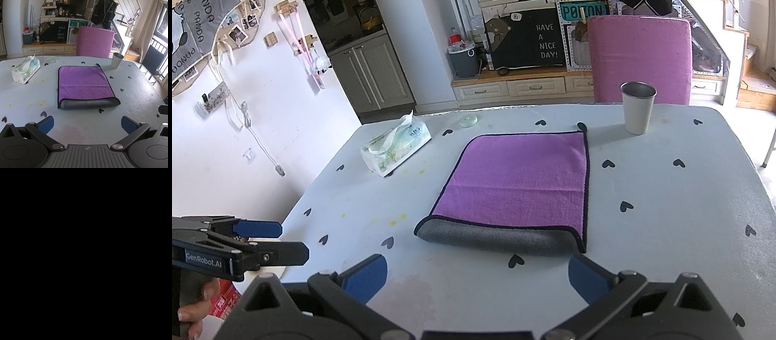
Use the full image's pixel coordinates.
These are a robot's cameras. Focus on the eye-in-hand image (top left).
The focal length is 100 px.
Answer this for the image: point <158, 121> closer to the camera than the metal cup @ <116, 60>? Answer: Yes.
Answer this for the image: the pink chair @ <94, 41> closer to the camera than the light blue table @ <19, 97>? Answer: No.
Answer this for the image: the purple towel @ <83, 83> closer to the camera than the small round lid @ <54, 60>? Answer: Yes.
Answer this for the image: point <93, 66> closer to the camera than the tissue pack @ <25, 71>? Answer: No.
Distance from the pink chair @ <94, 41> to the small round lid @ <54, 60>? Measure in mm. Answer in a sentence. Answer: The actual distance between the small round lid @ <54, 60> and the pink chair @ <94, 41> is close to 1509 mm.
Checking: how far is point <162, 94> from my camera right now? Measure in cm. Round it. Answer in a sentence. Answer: Looking through the camera, point <162, 94> is about 191 cm away.
